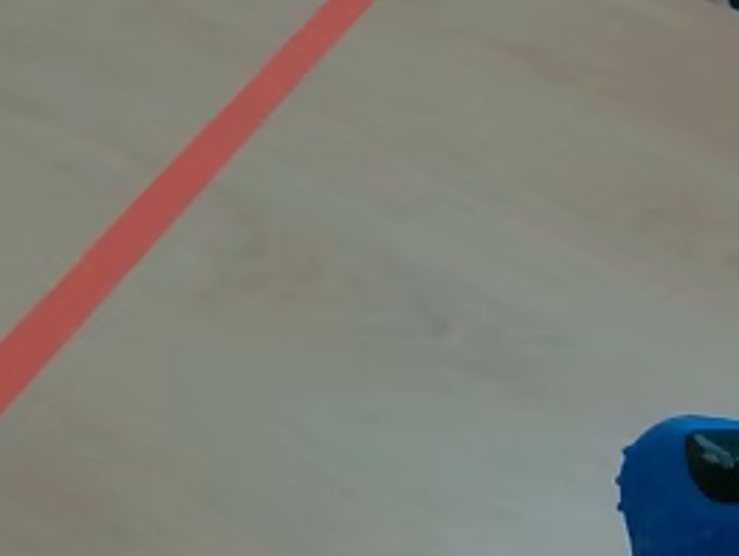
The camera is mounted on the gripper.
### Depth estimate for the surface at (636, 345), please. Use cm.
43.8

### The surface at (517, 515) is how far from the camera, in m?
0.376

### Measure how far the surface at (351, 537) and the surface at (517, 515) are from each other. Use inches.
2.3

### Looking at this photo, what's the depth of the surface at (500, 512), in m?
0.375

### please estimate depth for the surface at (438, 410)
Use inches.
15.8

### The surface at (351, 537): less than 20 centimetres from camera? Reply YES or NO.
NO

